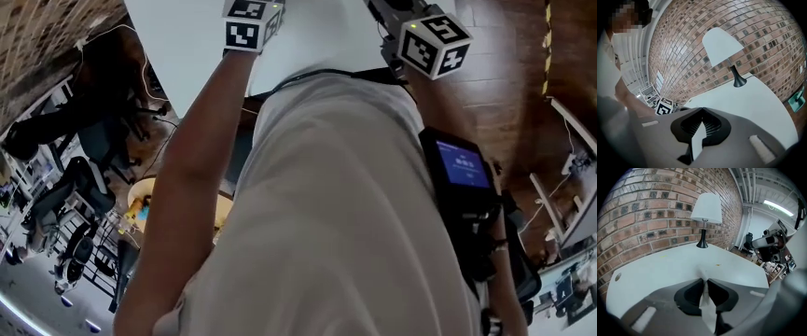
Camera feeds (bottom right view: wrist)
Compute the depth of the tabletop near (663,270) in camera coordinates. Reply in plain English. The camera sees the tabletop near (663,270) at a depth of 15.9 centimetres.
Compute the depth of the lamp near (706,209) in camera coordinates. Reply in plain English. The camera sees the lamp near (706,209) at a depth of 21.2 centimetres.
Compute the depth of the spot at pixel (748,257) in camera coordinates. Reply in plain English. The camera sees the spot at pixel (748,257) at a depth of 189.2 centimetres.
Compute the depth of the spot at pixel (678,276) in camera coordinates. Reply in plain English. The camera sees the spot at pixel (678,276) at a depth of 15.1 centimetres.
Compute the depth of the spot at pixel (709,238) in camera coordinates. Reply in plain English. The camera sees the spot at pixel (709,238) at a depth of 62.2 centimetres.
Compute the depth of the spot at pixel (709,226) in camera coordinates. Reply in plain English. The camera sees the spot at pixel (709,226) at a depth of 52.7 centimetres.
